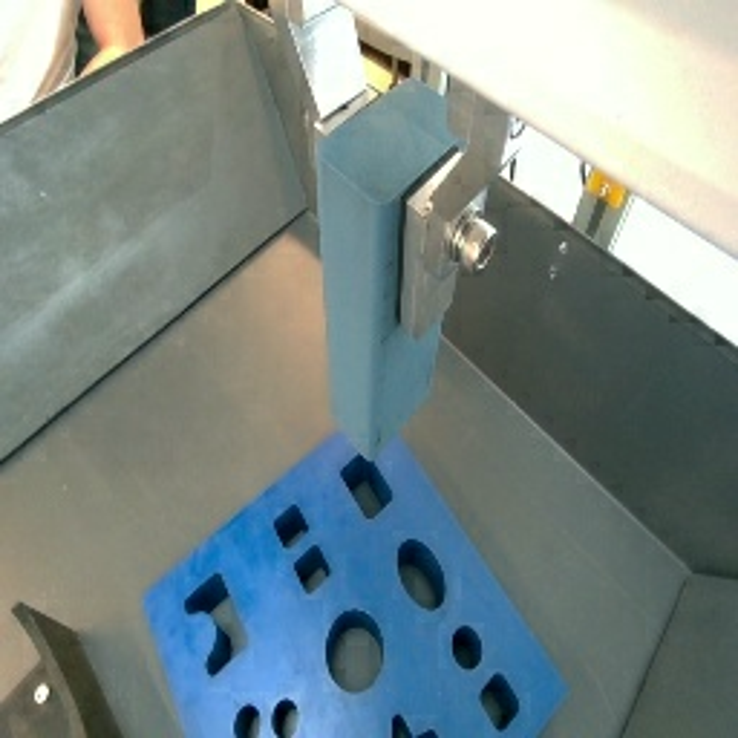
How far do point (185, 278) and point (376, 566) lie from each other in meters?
0.340

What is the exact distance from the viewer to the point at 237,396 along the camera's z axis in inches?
18.91

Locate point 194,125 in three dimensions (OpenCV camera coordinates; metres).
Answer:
(-0.190, -0.209, 0.512)

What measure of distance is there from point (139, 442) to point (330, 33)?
423mm

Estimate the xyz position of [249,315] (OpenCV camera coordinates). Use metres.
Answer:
(-0.131, -0.047, 0.529)

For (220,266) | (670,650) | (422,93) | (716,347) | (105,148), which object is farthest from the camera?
(220,266)

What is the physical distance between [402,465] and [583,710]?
20.2 cm

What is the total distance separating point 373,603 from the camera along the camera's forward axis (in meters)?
0.342

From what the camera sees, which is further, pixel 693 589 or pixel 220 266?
pixel 220 266

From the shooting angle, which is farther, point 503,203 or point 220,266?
point 220,266

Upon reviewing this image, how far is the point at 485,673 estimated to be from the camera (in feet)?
1.051

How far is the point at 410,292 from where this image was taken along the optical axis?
5.10 inches

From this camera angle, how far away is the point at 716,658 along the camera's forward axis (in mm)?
332

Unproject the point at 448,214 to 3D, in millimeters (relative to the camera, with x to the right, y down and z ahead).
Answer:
(21, -28, 108)

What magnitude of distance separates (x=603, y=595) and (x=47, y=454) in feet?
1.776

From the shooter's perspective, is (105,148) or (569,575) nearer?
(569,575)

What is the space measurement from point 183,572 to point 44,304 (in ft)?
0.866

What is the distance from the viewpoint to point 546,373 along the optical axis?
1.423ft

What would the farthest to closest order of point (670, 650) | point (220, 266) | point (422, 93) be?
1. point (220, 266)
2. point (670, 650)
3. point (422, 93)

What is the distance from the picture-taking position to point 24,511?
0.426m

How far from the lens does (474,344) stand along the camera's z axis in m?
0.487

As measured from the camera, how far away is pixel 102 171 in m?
0.463

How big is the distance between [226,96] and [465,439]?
404 millimetres
